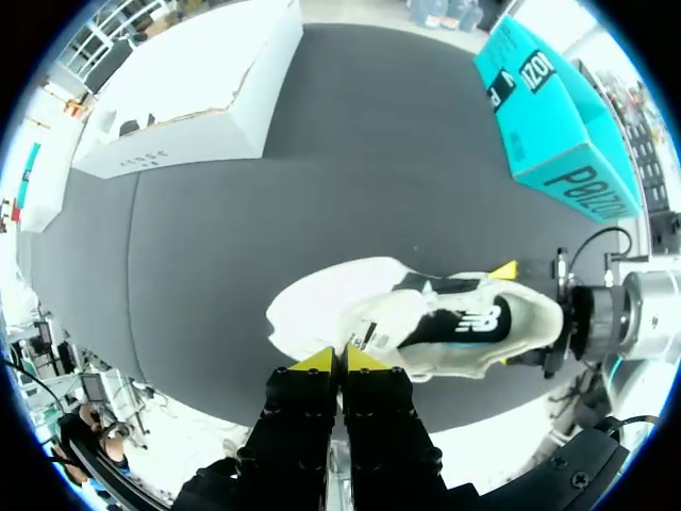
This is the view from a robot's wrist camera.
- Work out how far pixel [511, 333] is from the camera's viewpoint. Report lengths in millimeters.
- around 196 mm
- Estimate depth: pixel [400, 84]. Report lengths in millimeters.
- around 245 mm
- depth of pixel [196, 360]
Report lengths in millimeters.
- around 235 mm
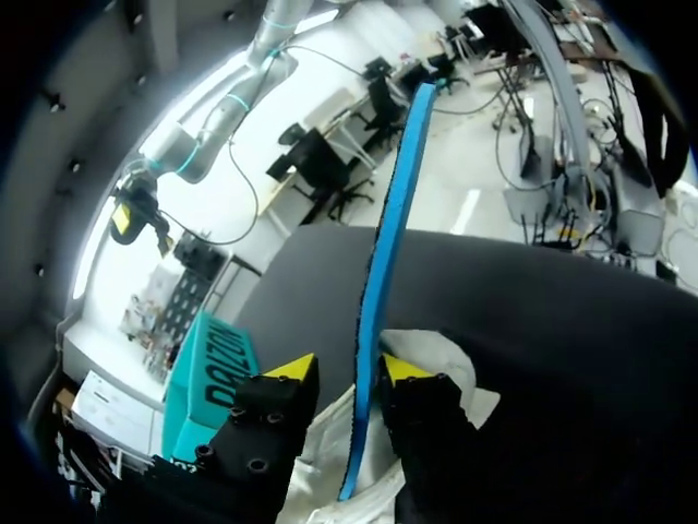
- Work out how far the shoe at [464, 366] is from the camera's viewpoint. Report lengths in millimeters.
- around 131 mm
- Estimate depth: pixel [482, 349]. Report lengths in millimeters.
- around 181 mm
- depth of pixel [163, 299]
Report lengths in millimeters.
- around 2024 mm
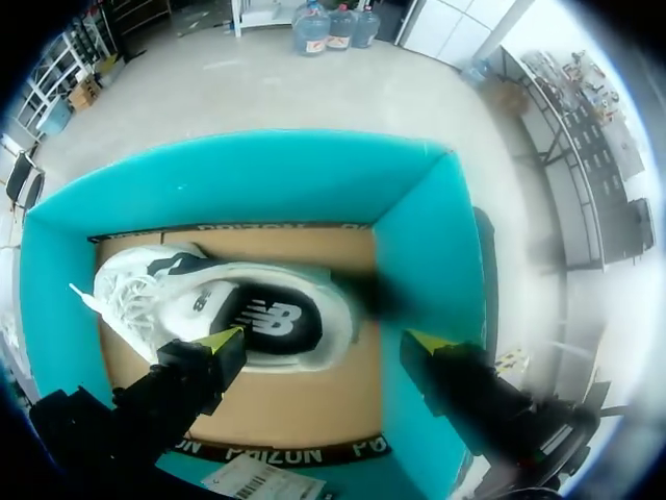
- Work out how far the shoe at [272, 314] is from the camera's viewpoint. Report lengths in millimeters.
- around 176 mm
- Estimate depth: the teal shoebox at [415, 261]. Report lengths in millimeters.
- around 155 mm
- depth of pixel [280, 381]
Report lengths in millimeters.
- around 204 mm
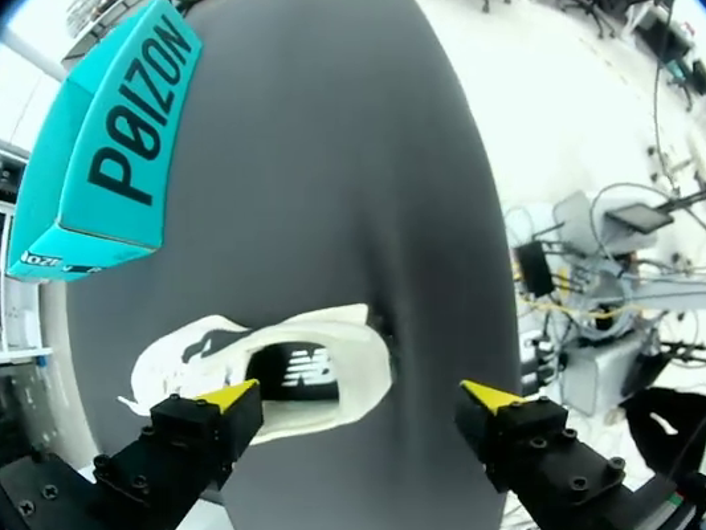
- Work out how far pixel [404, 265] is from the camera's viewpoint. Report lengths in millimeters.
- around 257 mm
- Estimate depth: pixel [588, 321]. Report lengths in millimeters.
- around 730 mm
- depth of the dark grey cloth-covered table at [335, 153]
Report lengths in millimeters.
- around 279 mm
